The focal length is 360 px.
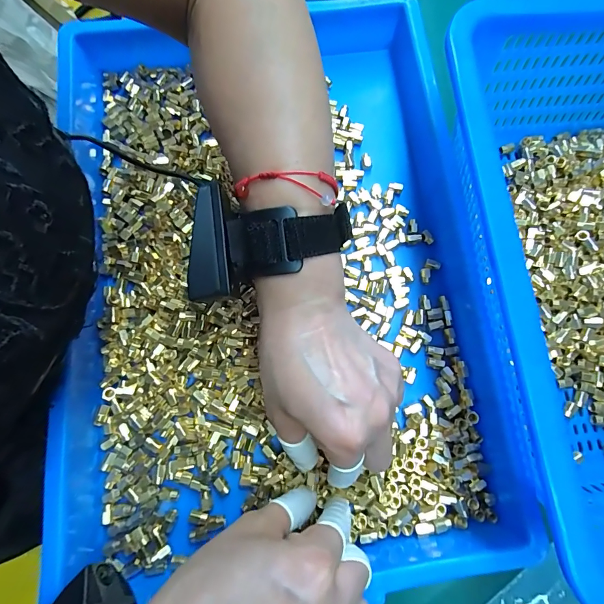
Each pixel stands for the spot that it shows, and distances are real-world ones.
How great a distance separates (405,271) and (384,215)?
0.050m

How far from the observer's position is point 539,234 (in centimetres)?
27.2

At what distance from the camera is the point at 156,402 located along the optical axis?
271mm

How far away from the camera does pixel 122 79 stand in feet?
1.061

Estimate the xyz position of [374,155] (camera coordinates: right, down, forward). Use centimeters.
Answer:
(6.4, -12.5, 30.0)

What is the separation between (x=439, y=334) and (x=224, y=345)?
16.1 centimetres

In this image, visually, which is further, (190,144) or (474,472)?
(190,144)

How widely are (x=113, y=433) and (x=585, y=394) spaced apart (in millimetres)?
343

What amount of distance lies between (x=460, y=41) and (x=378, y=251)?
5.69 inches

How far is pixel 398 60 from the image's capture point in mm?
311

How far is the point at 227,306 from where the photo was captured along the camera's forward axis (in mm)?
283

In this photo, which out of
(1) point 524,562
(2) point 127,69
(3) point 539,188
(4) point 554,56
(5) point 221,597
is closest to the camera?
(5) point 221,597

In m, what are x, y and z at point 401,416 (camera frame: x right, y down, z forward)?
(0.074, 0.082, 0.262)

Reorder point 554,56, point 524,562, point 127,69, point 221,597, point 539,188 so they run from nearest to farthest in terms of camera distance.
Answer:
point 221,597
point 524,562
point 554,56
point 539,188
point 127,69

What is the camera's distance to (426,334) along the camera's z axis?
0.880 ft

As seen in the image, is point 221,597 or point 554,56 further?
point 554,56

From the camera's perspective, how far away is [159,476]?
0.261 meters

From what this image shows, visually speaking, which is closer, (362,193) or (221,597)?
(221,597)

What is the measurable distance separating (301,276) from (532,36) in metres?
0.231

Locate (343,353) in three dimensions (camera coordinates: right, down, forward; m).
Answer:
(0.025, 0.028, 0.205)

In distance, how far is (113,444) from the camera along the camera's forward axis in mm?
268

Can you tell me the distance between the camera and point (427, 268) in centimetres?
28.0

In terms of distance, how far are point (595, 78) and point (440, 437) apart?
0.986 ft
